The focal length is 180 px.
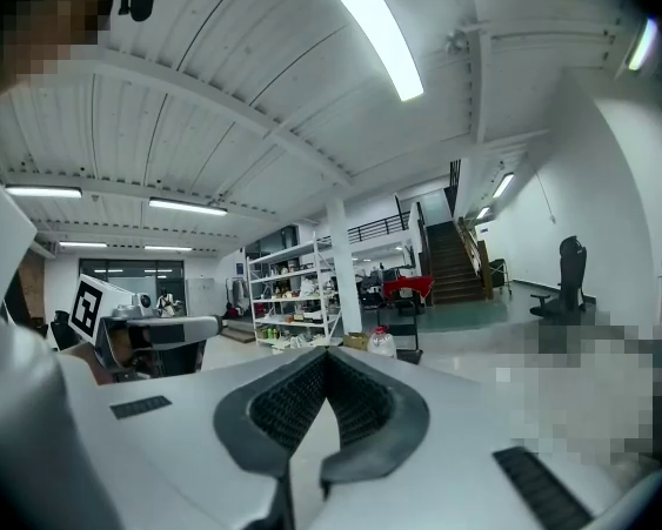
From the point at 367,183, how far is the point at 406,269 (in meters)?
2.596

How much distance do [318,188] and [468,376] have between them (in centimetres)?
344.2

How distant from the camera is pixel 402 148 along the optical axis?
2.141 meters

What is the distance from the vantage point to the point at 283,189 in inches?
113.99

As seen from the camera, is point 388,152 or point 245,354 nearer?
point 388,152

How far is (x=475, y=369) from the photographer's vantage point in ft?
4.766

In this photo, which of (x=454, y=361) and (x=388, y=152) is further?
(x=388, y=152)

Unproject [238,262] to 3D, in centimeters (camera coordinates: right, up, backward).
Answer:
(-352.0, 8.2, -628.3)

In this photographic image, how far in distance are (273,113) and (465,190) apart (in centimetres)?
416.1

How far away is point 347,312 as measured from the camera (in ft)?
9.271

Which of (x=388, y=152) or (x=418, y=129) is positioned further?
(x=388, y=152)

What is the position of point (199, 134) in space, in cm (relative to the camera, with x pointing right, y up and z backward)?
(-139.6, 138.3, -136.0)

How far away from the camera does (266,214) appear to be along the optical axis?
3.629m

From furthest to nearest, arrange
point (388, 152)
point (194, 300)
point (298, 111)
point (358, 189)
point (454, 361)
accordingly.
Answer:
point (194, 300) → point (358, 189) → point (388, 152) → point (454, 361) → point (298, 111)

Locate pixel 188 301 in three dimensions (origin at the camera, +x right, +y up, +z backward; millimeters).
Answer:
(-4596, -1195, -4789)

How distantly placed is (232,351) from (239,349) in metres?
0.163

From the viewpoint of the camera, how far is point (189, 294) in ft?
15.909

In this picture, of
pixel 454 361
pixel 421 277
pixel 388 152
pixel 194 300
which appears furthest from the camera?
pixel 194 300

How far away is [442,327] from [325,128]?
308.2cm

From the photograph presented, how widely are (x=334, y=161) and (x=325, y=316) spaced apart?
89.11 inches

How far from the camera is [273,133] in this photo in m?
1.448

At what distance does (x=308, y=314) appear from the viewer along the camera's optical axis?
2.707 m

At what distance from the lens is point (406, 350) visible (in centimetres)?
206.4
